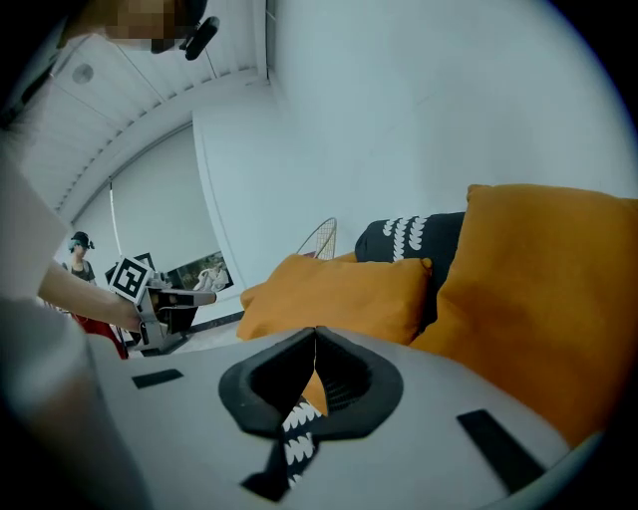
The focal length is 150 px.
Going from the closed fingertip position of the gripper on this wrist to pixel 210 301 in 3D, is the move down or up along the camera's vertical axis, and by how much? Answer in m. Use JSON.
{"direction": "down", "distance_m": 0.044}

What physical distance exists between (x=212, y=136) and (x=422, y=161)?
67.32 inches

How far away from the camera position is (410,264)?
12.01 inches

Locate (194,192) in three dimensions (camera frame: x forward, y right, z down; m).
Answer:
(1.221, -1.235, -0.580)

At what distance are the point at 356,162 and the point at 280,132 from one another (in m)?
1.002

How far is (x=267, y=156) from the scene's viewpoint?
1180mm

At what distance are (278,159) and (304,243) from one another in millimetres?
785

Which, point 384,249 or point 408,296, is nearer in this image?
point 408,296

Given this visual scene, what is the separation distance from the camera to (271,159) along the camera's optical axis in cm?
119.0

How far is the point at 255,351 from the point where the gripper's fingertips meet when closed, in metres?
0.045

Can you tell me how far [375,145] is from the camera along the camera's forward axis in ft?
1.498

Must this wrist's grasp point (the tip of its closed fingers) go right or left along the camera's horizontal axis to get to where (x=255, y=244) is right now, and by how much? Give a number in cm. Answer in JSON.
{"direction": "left", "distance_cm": 55.6}

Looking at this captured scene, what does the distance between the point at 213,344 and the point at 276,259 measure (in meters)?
0.981

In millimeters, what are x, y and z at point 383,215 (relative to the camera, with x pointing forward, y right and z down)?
(561, 262, -137)

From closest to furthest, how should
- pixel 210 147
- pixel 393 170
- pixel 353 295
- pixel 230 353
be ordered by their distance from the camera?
pixel 230 353, pixel 353 295, pixel 393 170, pixel 210 147

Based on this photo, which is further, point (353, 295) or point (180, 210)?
point (180, 210)

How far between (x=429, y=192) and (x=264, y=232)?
4.082 ft

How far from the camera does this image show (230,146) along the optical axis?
1.114 metres

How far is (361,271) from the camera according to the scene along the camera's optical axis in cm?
33.9

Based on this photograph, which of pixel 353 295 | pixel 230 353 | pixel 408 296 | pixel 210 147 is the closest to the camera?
pixel 230 353

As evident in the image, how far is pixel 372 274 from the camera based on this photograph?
0.317 meters

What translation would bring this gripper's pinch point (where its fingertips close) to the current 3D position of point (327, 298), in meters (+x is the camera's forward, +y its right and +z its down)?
(0.210, 0.029, 0.052)

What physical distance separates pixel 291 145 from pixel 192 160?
104.1 cm

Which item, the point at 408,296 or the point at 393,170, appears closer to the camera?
the point at 408,296

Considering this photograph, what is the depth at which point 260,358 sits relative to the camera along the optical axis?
0.212ft

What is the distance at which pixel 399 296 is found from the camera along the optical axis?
9.89 inches

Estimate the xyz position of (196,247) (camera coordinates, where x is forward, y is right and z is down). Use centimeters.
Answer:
(134.9, -127.5, -2.6)
